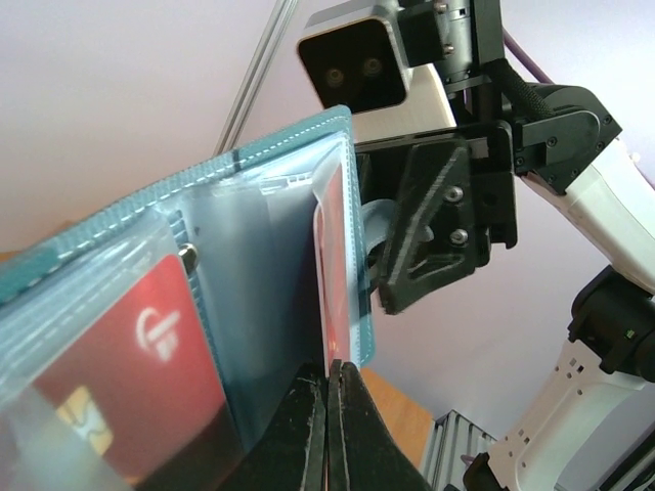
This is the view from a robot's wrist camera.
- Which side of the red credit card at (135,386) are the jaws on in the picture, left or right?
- right
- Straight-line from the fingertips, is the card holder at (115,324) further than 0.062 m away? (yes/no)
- no
